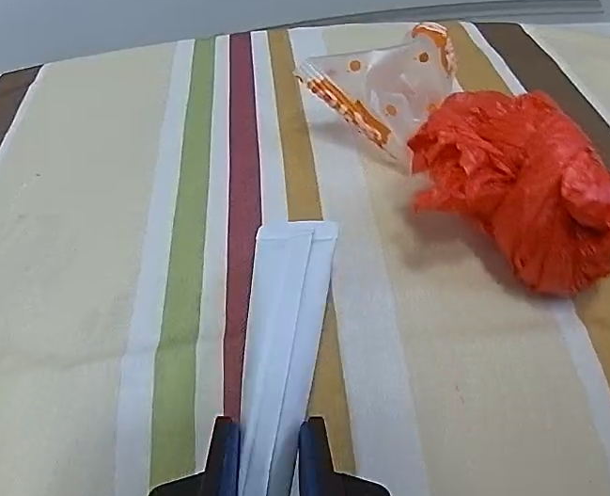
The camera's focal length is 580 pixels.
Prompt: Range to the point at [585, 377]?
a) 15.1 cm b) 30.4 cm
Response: a

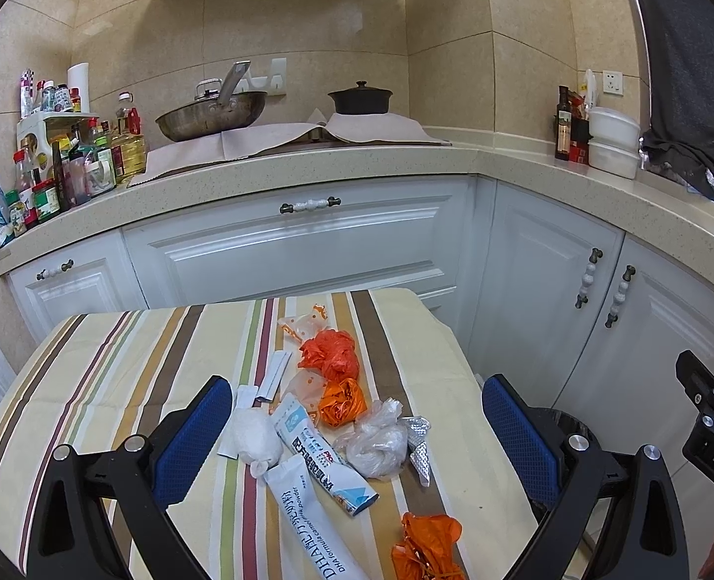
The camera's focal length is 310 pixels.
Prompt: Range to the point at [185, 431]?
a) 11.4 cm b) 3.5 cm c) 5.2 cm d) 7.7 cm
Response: d

